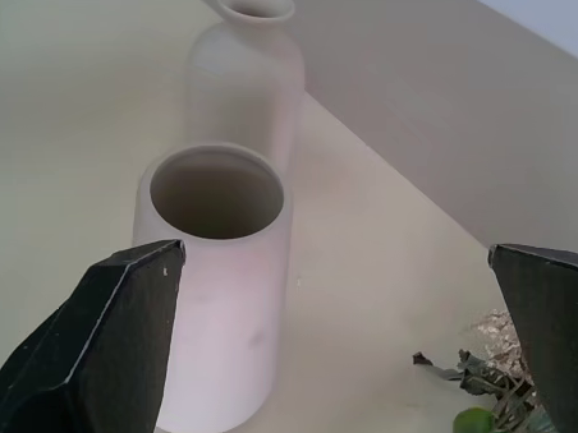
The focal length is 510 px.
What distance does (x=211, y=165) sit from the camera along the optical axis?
0.696ft

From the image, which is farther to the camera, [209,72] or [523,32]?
[523,32]

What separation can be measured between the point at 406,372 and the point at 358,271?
7.6 cm

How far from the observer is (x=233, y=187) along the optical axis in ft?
0.707

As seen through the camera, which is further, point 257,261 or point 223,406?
point 223,406

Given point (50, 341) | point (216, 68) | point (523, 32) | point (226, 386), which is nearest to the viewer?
point (50, 341)

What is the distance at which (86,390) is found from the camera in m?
0.062

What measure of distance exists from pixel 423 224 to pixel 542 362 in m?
0.323

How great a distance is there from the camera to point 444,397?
0.301 metres

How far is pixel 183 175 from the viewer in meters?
0.208

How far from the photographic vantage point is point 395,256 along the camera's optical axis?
1.220 ft

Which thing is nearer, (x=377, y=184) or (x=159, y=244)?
(x=159, y=244)

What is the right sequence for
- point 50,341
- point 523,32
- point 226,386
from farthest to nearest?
point 523,32 → point 226,386 → point 50,341

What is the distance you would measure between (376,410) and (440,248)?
147 millimetres

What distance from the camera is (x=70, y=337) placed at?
65 millimetres

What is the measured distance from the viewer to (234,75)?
11.71 inches

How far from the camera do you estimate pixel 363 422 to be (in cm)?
28.2

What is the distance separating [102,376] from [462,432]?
0.250 meters

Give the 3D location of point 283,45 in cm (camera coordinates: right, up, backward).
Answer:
(-0.3, 10.3, -30.2)

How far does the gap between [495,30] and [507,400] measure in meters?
0.581

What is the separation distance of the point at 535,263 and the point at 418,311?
0.262 metres

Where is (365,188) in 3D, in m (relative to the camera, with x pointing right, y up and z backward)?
(0.063, 0.023, -0.417)

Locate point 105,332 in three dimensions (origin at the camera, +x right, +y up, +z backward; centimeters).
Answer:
(-2.4, -1.5, -6.7)
